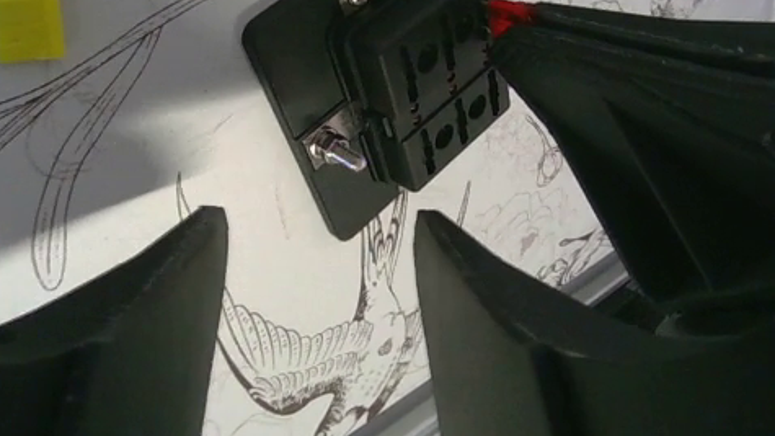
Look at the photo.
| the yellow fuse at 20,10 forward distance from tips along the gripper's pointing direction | 1.2 cm. |
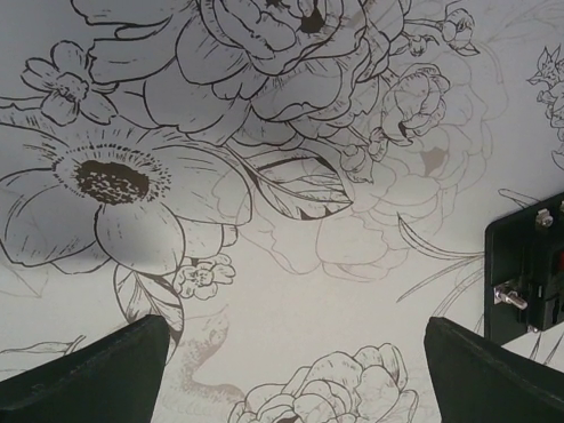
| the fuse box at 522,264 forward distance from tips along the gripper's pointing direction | 7.3 cm. |
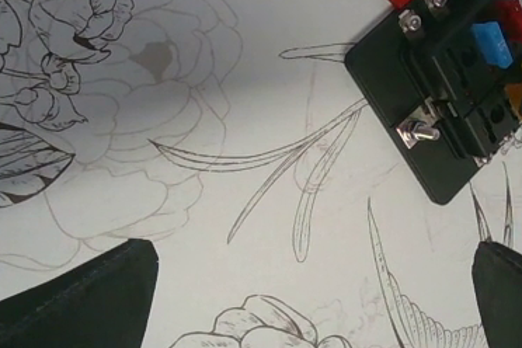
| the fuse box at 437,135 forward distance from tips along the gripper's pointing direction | 8.4 cm. |
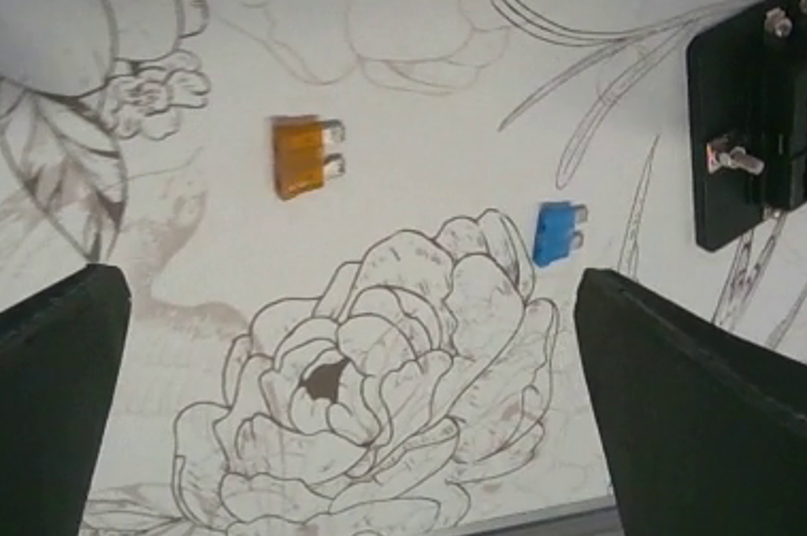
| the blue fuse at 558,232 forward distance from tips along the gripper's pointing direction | 7.4 cm. |
